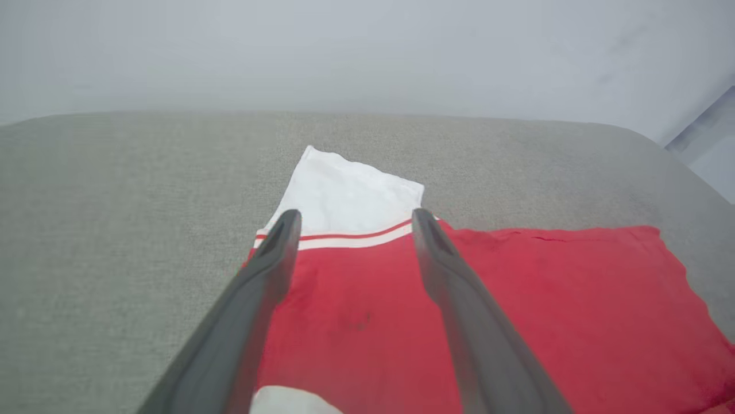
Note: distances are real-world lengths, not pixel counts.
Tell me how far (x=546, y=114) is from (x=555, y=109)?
24 mm

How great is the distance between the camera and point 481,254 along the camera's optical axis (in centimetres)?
26.1

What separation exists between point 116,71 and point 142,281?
0.481 m

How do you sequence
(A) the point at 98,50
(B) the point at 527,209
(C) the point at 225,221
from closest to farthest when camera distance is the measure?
(C) the point at 225,221
(B) the point at 527,209
(A) the point at 98,50

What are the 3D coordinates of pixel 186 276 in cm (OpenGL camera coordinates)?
(-13.7, -6.1, -21.3)

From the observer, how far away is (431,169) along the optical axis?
336 millimetres

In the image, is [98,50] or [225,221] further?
[98,50]

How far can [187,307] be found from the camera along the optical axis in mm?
199

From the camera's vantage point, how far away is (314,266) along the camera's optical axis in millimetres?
231

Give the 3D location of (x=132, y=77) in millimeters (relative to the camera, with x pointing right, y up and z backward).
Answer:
(-420, 217, -491)

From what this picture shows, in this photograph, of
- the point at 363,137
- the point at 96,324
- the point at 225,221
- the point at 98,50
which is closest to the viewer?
the point at 96,324

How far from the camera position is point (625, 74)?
66.2cm

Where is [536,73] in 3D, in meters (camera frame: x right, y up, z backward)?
(0.385, 0.281, -0.622)

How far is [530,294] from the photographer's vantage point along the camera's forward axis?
0.241m

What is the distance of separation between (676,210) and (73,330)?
65.7cm

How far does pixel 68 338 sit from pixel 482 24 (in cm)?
69.1

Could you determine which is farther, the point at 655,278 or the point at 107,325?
the point at 655,278

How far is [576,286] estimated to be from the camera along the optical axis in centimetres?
25.4

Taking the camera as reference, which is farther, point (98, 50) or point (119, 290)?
point (98, 50)

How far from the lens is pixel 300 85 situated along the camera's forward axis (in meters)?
0.554

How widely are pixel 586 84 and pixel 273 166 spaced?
0.777 m

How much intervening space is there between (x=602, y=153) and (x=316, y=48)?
0.512 meters

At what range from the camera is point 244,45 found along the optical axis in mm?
483
